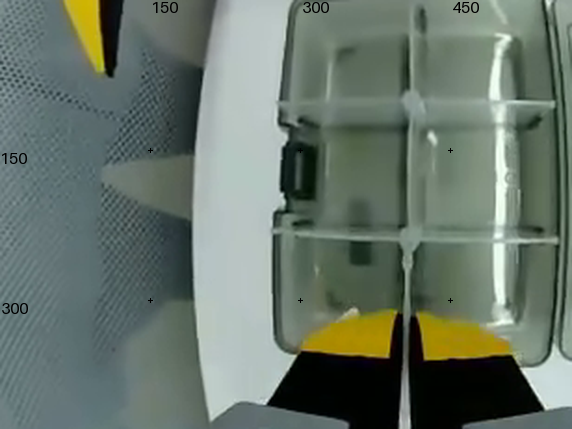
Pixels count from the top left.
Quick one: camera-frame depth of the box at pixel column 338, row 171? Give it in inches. 7.9 in
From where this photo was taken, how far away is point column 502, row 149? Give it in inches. 6.5 in
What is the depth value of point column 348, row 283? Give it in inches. 7.9 in
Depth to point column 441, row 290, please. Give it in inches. 7.1 in
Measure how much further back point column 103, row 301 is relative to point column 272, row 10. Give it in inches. 1.9 in
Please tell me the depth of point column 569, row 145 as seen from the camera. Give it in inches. 5.1 in
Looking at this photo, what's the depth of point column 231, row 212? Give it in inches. 9.0 in
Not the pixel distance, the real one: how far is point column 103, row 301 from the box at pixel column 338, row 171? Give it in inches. 7.8 in
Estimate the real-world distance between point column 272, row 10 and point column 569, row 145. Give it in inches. 7.2 in
